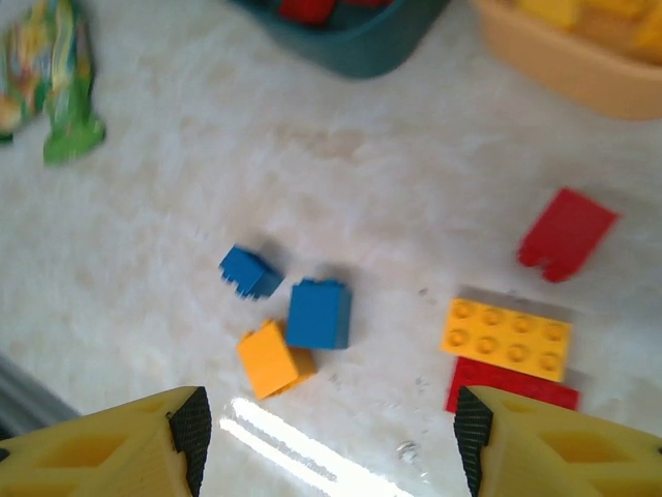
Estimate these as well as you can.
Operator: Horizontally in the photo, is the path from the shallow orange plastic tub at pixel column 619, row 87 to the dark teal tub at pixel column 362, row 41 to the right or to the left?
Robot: Left.
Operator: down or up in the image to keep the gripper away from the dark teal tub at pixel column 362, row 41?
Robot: Down.
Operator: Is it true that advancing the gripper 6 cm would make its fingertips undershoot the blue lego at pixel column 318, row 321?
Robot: Yes.
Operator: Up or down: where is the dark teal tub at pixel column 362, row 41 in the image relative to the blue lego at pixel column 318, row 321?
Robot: Up.
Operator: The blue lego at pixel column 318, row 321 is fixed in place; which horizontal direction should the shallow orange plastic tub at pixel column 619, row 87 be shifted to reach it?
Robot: Left.
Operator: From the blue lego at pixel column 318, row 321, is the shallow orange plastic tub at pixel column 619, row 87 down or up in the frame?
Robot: Up.
